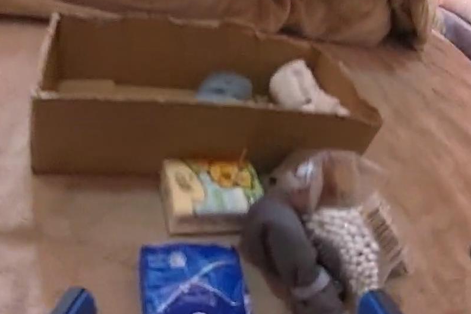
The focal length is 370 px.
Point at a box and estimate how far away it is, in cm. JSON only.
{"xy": [115, 104], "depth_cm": 19.2}
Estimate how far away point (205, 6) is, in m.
0.439
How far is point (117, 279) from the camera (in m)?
0.202
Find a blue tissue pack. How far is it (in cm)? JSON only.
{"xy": [195, 297], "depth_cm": 19.0}
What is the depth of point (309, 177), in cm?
21.7
